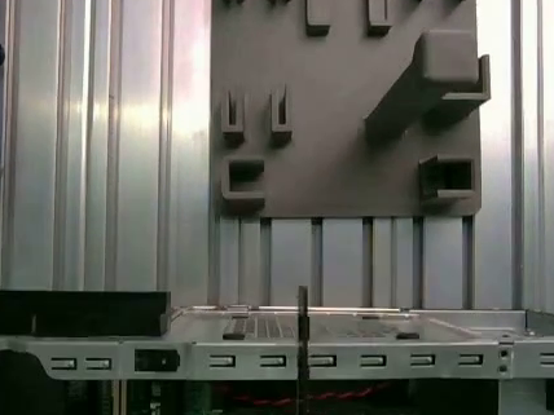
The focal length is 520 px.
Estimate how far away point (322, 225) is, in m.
0.396
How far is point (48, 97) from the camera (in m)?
0.393
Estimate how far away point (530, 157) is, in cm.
40.3
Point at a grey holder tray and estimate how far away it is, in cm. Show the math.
Location: (350, 76)
Opposite edges: (212, 75), (488, 75)
Apparent span = 488 - 212 = 276 px
True span: about 20.2 cm
Distance = focal length * true span / apparent span = 520 * 20.2 / 276 = 38.1 cm
